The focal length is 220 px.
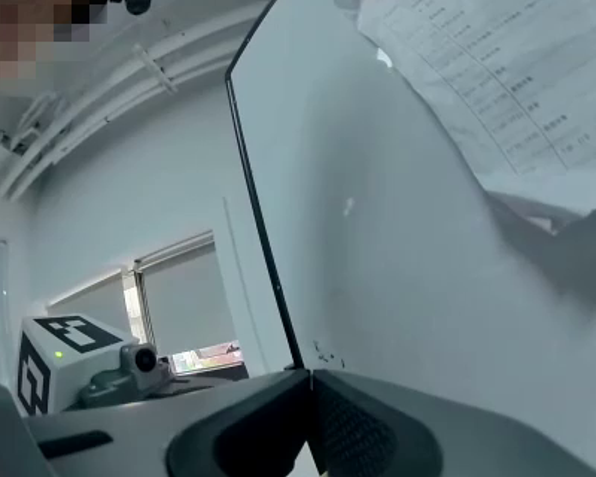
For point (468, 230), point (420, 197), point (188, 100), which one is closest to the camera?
point (468, 230)

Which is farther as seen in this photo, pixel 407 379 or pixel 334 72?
pixel 334 72

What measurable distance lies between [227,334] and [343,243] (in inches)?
48.68

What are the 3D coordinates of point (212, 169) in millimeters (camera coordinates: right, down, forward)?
(-525, -431, 1336)

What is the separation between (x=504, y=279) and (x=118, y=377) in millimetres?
263

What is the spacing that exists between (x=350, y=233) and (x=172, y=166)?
1.566 metres

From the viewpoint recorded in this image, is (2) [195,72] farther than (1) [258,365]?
Yes

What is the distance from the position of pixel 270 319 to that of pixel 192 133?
1.320 m

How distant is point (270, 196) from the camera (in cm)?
31.2

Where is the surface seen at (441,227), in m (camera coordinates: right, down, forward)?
(0.103, -0.010, 0.145)

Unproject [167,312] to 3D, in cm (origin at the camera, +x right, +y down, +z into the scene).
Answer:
(-86.0, 46.5, 131.4)

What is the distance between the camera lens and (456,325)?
135mm

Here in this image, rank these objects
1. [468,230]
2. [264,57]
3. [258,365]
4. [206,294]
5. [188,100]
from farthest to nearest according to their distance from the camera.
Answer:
1. [188,100]
2. [206,294]
3. [258,365]
4. [264,57]
5. [468,230]

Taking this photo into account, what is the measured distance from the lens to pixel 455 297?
0.137 meters

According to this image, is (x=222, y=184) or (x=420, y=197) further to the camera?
(x=222, y=184)

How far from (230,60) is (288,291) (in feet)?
5.566

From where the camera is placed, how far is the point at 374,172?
18.6cm

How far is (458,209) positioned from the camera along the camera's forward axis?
135 millimetres

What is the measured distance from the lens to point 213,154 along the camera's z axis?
1.360 metres

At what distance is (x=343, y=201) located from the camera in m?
0.214

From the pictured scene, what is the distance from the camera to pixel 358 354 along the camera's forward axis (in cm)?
20.5

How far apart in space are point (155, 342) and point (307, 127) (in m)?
1.635

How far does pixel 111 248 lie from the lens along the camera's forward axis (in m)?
1.371
